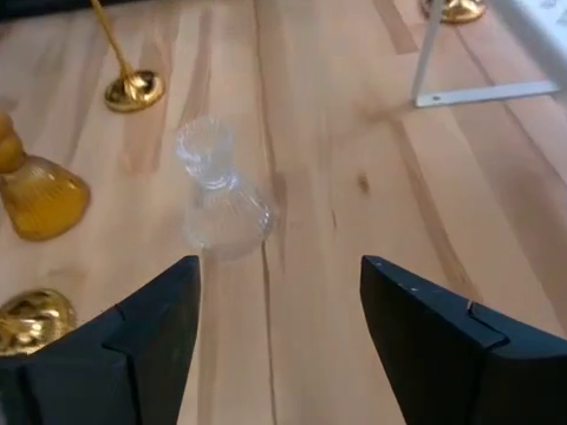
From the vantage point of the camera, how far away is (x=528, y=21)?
19.3 centimetres

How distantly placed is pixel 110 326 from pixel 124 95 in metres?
0.38

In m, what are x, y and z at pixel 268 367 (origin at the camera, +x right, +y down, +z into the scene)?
(-0.009, 0.095, 0.236)

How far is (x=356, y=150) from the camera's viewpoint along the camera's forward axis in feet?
1.10

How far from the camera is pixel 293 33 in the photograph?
17.64 inches

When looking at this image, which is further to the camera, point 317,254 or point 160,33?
point 160,33

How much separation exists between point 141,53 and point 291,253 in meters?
0.33

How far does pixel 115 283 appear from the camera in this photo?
27.3cm

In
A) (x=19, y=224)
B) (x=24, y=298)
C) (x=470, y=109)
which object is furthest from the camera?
(x=470, y=109)

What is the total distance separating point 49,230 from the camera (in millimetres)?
295

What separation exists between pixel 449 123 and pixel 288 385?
25.8 centimetres

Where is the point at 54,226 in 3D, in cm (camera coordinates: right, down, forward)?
(-18.5, 1.1, 29.5)

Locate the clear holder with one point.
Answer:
(219, 194)

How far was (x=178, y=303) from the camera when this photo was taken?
0.261 ft

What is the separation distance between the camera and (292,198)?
1.012 feet

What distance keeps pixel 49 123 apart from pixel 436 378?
0.43 metres

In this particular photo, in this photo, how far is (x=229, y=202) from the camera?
31.1cm

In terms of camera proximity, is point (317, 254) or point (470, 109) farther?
point (470, 109)
